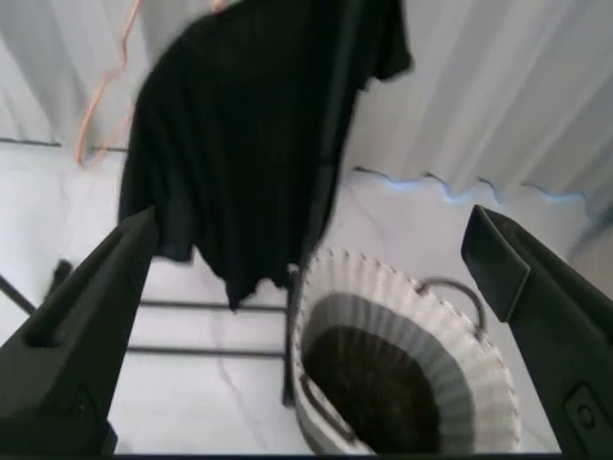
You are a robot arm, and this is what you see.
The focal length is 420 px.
Q: What's the range from the camera to point (206, 358)?
A: 114.4 cm
Q: What's the range from the camera to point (496, 132)?
A: 134.1 cm
Q: What's the range from the camera to point (239, 332)?
A: 119.7 cm
Q: What's the range from the camera to point (227, 380)?
A: 112.1 cm
Q: What's the range from the camera to point (125, 428)?
A: 102.1 cm
Q: What's the range from the camera to point (439, 266)?
A: 142.6 cm
